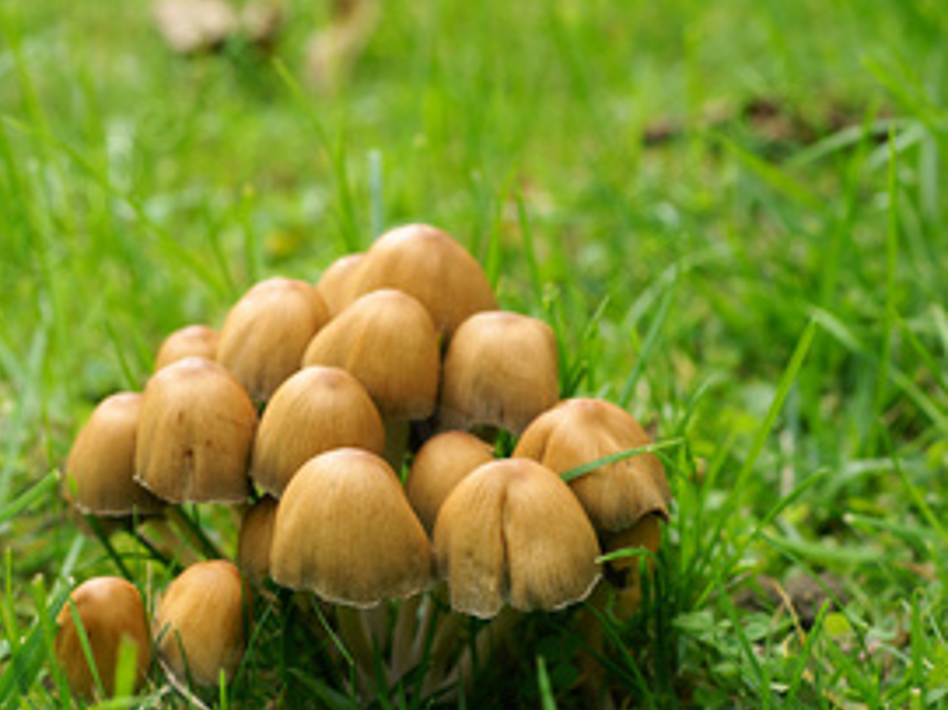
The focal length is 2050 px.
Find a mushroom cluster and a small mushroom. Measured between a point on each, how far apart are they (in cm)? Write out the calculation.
Mushroom cluster: at (376, 470), depth ≈ 33.1 cm
Small mushroom: at (386, 358), depth ≈ 34.9 cm
Difference across the image ≈ 2.0 cm
Depth difference = 34.9 - 33.1 = 1.8 cm
Straight-line distance = √(difference across the image² + depth difference²) = √(2.0² + 1.8²) = 2.7 cm
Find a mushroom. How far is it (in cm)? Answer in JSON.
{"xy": [351, 547], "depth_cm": 32.9}
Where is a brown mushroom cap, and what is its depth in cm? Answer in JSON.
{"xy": [515, 540], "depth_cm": 32.9}
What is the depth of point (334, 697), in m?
0.358
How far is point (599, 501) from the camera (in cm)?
34.2
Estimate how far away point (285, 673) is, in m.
0.363
